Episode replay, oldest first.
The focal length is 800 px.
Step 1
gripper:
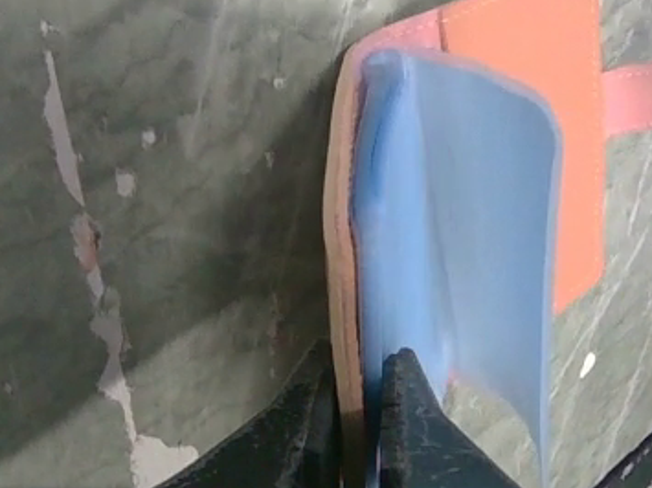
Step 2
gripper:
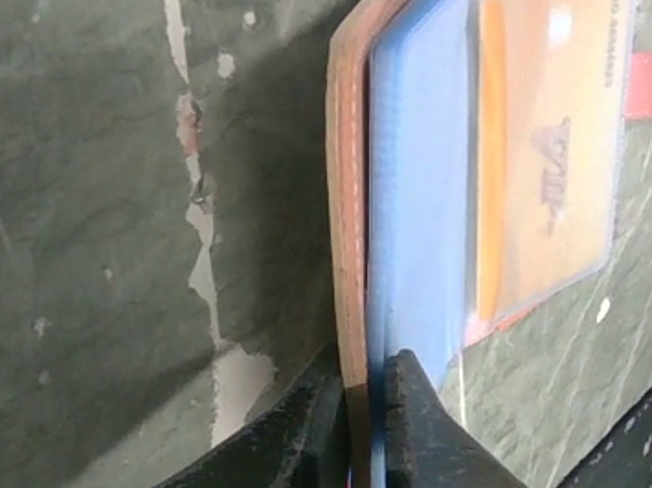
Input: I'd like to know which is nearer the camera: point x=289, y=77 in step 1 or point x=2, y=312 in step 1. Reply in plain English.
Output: Comparing how far point x=289, y=77 in step 1 and point x=2, y=312 in step 1 are from the camera, the nearer is point x=2, y=312 in step 1.
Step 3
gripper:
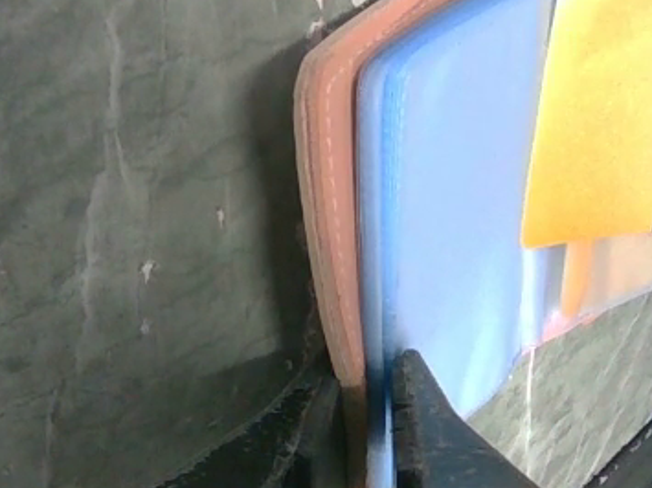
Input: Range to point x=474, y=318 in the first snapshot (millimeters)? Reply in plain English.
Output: The depth at point x=474, y=318 in the first snapshot is 176 mm.
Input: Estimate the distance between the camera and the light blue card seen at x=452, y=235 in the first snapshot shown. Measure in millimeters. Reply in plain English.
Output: The light blue card seen at x=452, y=235 in the first snapshot shown appears at a camera distance of 169 mm.
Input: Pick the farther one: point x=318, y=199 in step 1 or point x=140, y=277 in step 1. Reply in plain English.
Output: Comparing point x=140, y=277 in step 1 and point x=318, y=199 in step 1, the more distant object is point x=318, y=199 in step 1.
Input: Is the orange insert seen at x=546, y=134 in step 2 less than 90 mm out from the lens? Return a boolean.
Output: false
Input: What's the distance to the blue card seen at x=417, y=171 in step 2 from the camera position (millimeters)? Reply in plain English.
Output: The distance from the camera to the blue card seen at x=417, y=171 in step 2 comes out to 157 mm.
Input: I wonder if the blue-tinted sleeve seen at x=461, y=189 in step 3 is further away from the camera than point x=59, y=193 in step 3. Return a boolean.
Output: true
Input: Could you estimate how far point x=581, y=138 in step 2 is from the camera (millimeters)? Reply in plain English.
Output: The distance from the camera to point x=581, y=138 in step 2 is 222 mm.
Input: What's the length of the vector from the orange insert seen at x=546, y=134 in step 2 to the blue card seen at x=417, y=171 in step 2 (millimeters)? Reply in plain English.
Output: The distance of the orange insert seen at x=546, y=134 in step 2 from the blue card seen at x=417, y=171 in step 2 is about 70 mm.
